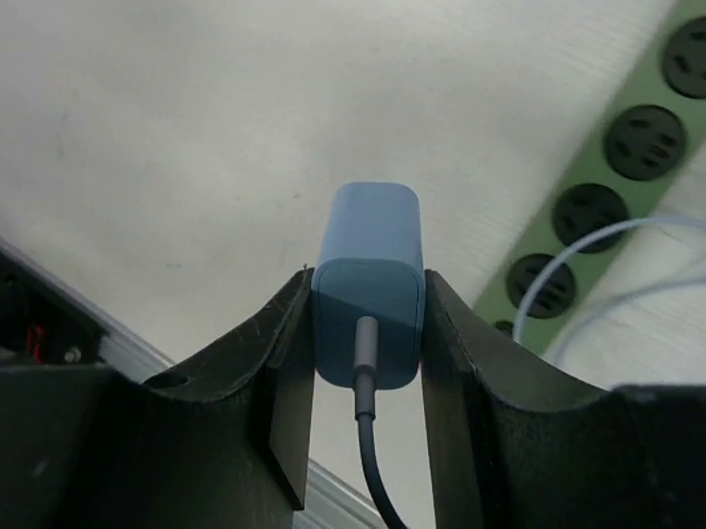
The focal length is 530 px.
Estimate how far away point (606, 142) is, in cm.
25.5
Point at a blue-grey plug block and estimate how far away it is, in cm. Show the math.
Position in the image: (370, 273)
Edge pixels: (313, 285), (424, 285)
Span in the image = 424 - 313 = 111 px
Physical span ≈ 2.7 cm
Depth = focal length * physical span / span in the image = 530 * 2.7 / 111 = 12.9 cm
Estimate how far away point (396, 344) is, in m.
0.13
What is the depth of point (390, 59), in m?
0.32
